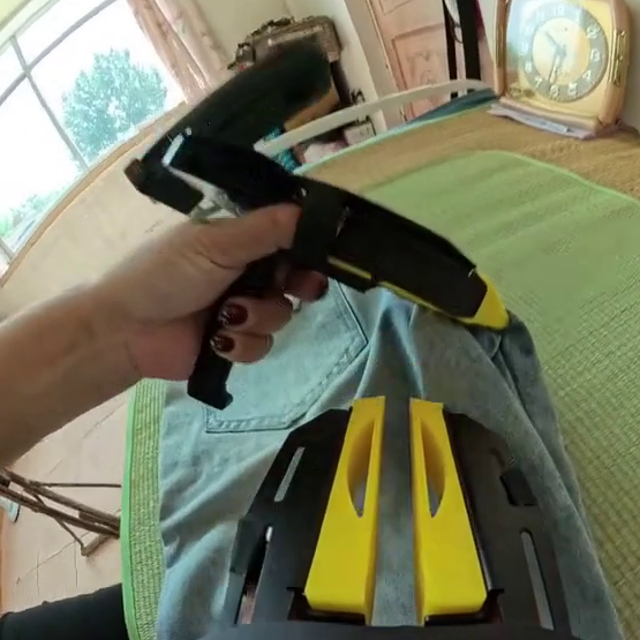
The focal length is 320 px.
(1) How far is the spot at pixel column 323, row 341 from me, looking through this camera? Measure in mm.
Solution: approx. 350 mm
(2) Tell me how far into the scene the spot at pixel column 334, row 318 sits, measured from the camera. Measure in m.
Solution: approx. 0.362 m
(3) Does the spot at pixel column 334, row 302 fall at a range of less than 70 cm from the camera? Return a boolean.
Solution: true
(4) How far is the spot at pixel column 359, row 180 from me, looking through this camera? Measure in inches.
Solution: approx. 27.7 in
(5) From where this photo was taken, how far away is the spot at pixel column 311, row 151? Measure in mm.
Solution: approx. 2334 mm
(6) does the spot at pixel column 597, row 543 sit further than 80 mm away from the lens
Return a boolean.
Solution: true
